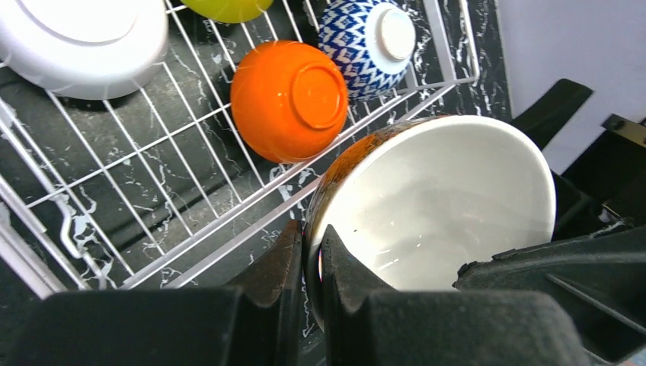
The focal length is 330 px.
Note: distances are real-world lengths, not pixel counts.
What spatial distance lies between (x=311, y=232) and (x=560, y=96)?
19.2cm

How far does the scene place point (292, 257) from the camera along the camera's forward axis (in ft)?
0.320

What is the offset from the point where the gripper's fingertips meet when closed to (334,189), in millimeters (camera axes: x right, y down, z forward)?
(9, -16, -27)

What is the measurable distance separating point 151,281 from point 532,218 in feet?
1.025

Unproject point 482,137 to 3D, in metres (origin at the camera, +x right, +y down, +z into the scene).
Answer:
(0.068, -0.020, 0.134)

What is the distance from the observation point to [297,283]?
0.088 meters

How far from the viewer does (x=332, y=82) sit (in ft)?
0.947

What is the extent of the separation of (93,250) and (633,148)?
0.391 m

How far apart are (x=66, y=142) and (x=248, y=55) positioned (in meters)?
0.166

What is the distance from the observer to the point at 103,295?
0.033 meters

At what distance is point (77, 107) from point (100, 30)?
0.105m

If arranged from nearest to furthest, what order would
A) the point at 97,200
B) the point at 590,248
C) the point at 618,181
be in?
the point at 590,248 < the point at 618,181 < the point at 97,200

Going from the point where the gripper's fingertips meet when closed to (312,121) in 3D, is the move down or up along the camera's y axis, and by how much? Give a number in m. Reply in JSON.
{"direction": "up", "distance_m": 0.072}

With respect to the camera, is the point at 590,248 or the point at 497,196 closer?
the point at 590,248

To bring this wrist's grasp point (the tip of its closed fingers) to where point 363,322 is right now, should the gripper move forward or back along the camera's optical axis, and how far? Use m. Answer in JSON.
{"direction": "back", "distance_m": 0.114}

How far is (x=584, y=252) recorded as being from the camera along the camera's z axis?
13.2 cm

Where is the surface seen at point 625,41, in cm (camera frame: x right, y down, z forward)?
(50.5, -23.7, 53.4)

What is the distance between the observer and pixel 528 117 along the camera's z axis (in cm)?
21.4

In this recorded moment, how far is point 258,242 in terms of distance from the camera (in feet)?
1.215

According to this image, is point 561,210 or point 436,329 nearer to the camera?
point 436,329

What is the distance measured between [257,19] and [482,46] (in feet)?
1.429

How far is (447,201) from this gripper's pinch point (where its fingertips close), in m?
0.078

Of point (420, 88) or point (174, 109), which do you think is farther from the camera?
point (420, 88)

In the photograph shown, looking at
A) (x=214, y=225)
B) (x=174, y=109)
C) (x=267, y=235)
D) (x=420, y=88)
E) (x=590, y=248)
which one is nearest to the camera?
(x=590, y=248)

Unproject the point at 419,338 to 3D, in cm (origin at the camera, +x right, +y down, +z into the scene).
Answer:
(1.0, 1.4, 3.1)

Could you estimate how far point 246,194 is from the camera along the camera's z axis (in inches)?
14.07

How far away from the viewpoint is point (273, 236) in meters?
0.381
